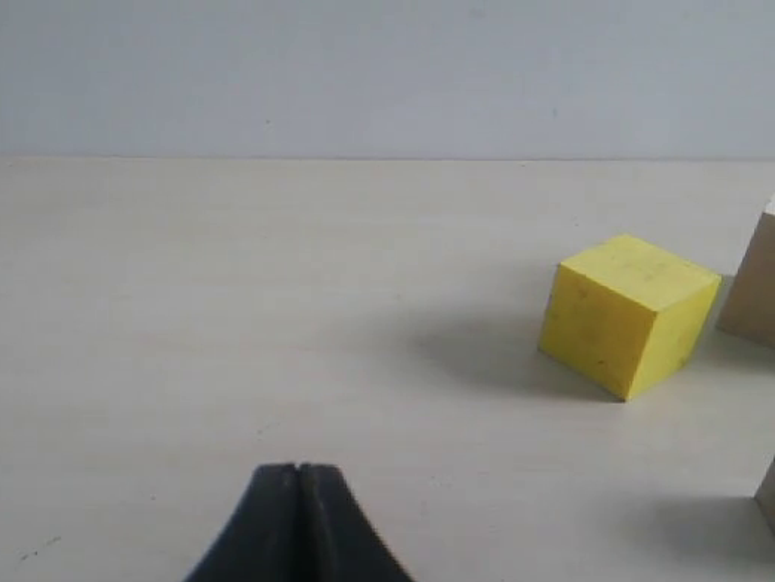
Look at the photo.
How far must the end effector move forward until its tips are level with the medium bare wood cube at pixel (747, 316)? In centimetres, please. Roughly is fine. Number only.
31

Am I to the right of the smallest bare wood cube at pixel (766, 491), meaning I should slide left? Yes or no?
No

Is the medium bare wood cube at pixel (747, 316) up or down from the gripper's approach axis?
down

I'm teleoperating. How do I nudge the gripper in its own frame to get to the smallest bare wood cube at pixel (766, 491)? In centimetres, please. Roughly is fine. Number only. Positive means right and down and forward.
[21, 12, 19]

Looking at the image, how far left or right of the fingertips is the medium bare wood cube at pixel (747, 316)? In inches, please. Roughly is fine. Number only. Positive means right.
10

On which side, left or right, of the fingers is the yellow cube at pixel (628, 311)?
right

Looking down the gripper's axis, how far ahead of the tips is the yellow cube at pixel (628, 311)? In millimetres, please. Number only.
253

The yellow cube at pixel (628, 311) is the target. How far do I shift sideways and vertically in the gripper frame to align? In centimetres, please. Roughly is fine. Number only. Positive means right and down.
[17, 5]

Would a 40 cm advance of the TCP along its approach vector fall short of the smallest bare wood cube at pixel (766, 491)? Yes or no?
No

